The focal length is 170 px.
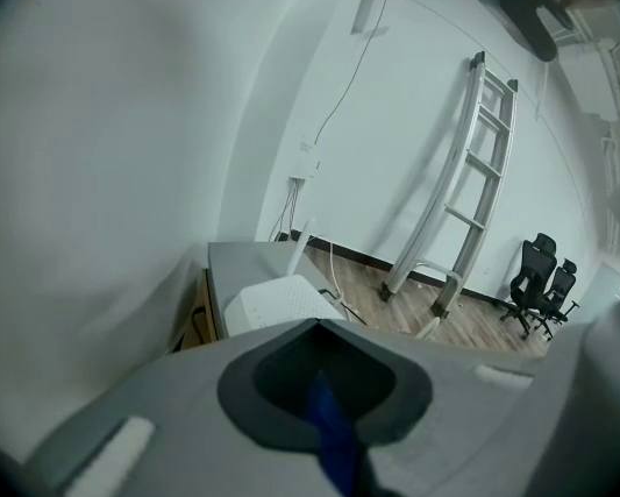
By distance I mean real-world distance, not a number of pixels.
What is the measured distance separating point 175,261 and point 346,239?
44.02 inches

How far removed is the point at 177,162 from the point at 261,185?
208mm

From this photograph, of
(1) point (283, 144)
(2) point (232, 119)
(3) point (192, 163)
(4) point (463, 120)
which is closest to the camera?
(3) point (192, 163)

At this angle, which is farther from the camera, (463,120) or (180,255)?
(463,120)

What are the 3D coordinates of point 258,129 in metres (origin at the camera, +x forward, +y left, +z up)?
(0.354, 0.124, 0.279)

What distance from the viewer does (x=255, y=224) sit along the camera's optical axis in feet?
1.519

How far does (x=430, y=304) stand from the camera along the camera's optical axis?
1.180 metres

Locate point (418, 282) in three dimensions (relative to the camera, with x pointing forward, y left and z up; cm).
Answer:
(142.9, -96.9, -32.1)

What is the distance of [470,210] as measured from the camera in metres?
1.118

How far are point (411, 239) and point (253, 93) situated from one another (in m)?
1.075

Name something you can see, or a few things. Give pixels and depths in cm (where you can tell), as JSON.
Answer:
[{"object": "wall", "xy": [118, 165]}, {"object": "ladder", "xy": [469, 182], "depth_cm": 101.6}]

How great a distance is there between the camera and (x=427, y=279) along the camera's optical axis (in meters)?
1.418

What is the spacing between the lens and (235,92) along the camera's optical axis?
10.66 inches

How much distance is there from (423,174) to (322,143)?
29.75 inches

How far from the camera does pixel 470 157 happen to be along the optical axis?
0.745 m

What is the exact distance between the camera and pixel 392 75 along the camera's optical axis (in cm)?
72.8

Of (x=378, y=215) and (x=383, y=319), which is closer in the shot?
(x=383, y=319)

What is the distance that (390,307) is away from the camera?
3.300 ft
